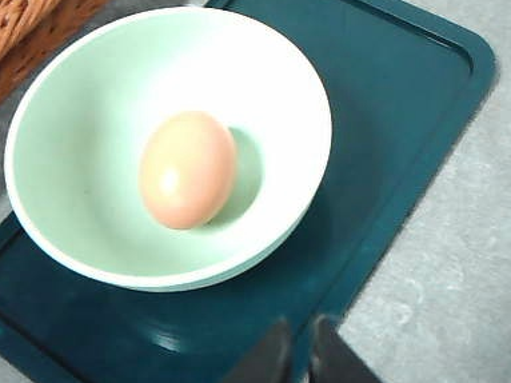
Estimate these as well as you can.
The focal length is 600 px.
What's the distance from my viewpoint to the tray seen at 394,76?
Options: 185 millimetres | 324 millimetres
324 millimetres
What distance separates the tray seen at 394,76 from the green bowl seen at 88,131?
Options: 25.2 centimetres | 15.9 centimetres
15.9 centimetres
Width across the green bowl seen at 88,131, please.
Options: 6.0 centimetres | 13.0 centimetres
13.0 centimetres
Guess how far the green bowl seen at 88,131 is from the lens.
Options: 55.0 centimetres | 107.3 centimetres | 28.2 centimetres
28.2 centimetres
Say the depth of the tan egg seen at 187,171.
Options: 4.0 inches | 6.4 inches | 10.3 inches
10.3 inches
